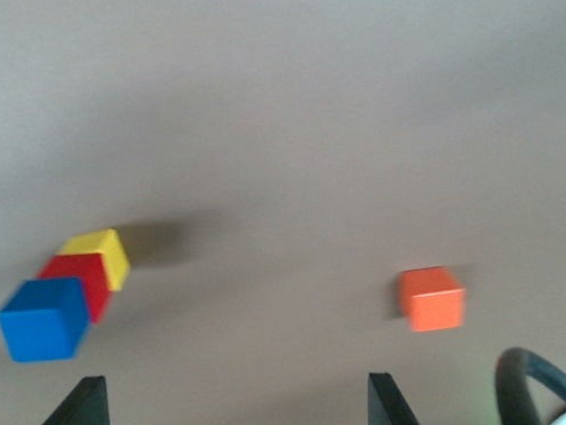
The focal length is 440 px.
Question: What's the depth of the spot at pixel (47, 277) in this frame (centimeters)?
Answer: 38.0 centimeters

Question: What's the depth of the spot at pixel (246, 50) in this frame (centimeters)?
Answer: 40.6 centimeters

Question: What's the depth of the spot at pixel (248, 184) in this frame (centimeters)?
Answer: 45.7 centimeters

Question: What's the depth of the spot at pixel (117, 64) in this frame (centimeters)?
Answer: 40.1 centimeters

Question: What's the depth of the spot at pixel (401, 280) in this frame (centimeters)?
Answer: 51.1 centimeters

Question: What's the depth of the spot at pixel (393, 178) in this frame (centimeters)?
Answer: 46.7 centimeters

